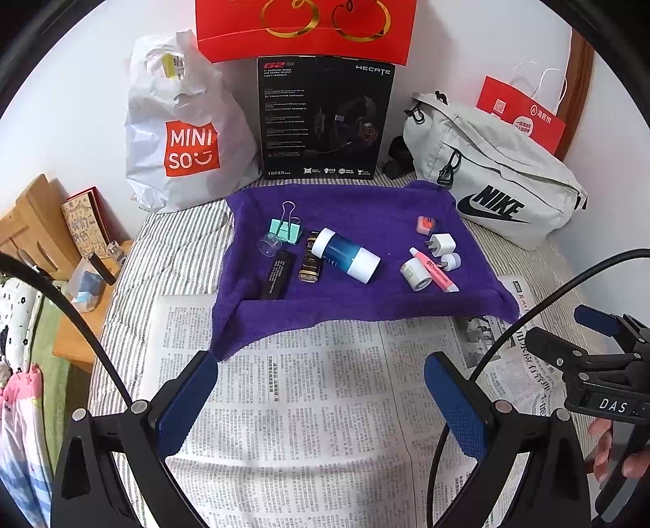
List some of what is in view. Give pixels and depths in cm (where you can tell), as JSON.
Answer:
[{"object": "small brown bottle", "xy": [310, 263], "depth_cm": 29.9}, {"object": "green binder clip", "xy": [286, 229], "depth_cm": 32.5}, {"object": "purple towel", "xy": [365, 211], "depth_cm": 37.7}, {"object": "clear cap", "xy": [268, 247]}, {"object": "black stick", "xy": [277, 275], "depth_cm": 28.4}, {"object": "newspaper", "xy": [308, 406], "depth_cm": 21.6}]

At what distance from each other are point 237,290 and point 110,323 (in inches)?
8.18

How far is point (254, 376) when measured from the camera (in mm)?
231

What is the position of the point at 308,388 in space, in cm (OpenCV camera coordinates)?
(-1.2, 10.4, 22.8)

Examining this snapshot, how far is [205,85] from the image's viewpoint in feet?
0.697

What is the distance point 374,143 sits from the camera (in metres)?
0.385

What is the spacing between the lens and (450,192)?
1.203ft

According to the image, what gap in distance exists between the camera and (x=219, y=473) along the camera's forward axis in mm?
164

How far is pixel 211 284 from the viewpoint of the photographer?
0.964 ft

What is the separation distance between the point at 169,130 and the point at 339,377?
387 mm

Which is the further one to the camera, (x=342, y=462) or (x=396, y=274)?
(x=396, y=274)

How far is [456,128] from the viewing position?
0.982 ft

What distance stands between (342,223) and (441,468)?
1.112 ft

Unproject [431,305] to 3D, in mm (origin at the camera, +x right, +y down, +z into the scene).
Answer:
(124, 27, 260)

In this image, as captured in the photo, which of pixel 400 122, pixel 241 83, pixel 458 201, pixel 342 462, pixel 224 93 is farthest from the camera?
pixel 400 122

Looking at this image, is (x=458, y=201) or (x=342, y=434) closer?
(x=342, y=434)

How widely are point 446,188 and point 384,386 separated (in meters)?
0.335

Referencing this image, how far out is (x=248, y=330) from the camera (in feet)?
0.814
